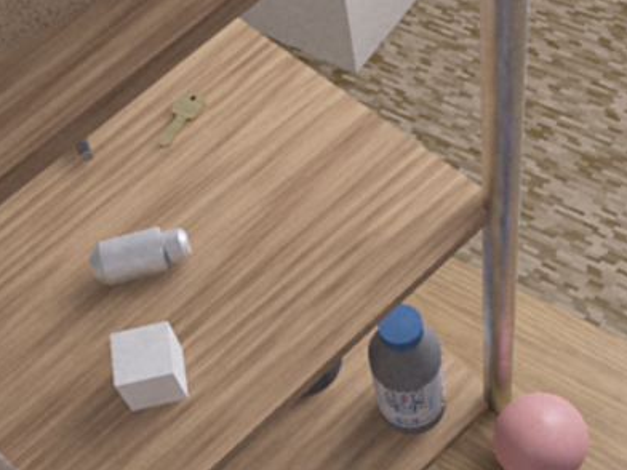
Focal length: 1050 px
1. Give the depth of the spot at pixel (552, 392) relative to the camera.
Roughly 80.8 centimeters
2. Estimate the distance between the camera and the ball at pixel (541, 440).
Roughly 72.2 centimeters
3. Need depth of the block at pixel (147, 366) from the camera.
Roughly 52.7 centimeters
